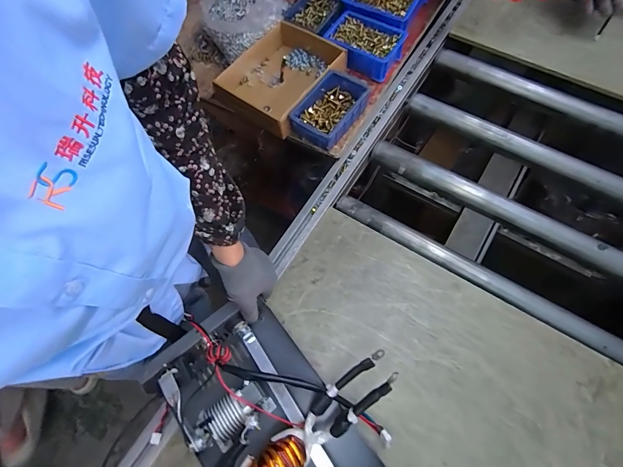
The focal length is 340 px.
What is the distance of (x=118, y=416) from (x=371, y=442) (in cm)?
108.9

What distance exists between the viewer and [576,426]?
1.584 feet

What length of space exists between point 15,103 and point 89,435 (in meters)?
1.40

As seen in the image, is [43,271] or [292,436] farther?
[292,436]

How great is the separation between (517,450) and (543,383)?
10.4cm

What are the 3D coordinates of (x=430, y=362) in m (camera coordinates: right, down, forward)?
(0.183, 0.198, 0.527)

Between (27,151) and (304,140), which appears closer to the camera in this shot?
(27,151)

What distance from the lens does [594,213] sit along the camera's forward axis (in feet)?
3.27

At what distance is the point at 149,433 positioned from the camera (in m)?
0.50

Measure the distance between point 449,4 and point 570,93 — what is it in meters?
0.34

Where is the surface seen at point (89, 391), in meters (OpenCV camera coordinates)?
(-0.793, 0.567, 1.227)

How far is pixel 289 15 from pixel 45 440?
1.50 metres

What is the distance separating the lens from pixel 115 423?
3.876ft

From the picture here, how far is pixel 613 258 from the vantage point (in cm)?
58.9

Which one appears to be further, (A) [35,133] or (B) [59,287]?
(B) [59,287]

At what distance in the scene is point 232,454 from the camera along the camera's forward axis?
0.40 metres

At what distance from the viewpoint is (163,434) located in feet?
1.65

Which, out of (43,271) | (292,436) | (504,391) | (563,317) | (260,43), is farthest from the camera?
(260,43)

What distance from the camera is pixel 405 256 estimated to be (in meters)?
0.59

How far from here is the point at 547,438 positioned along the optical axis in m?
0.48

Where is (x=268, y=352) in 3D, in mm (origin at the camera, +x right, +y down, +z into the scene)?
(-66, 183, 529)

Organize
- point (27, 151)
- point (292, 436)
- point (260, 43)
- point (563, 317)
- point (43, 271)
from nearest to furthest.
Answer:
1. point (27, 151)
2. point (43, 271)
3. point (292, 436)
4. point (563, 317)
5. point (260, 43)

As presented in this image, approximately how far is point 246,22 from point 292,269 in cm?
51.5
